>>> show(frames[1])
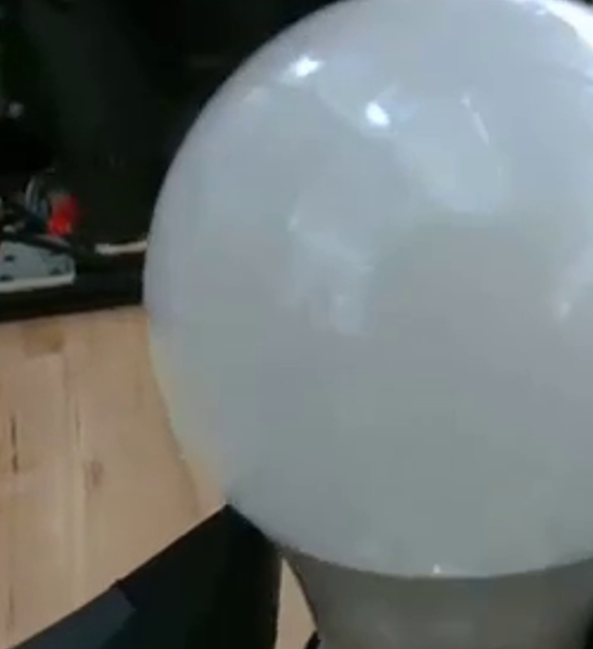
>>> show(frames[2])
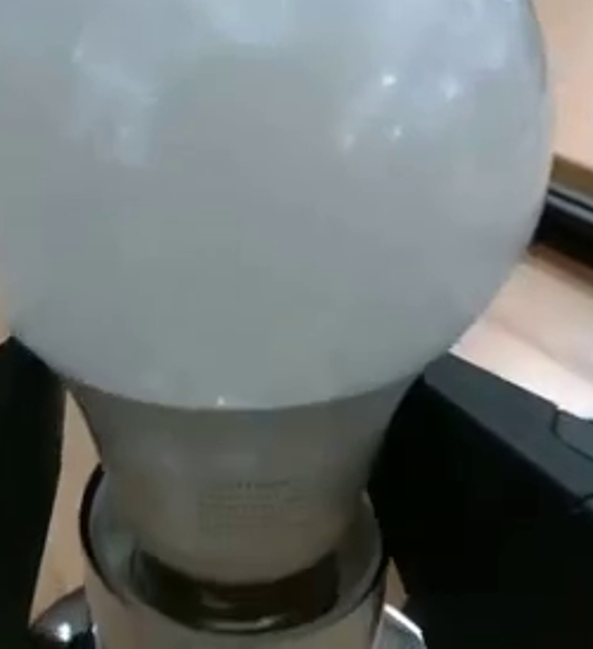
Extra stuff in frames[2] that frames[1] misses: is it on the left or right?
right
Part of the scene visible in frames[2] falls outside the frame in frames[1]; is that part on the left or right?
right
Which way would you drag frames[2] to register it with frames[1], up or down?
down
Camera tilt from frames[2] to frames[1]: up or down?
up
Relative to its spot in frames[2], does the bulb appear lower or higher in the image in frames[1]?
lower
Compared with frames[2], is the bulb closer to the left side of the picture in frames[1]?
no
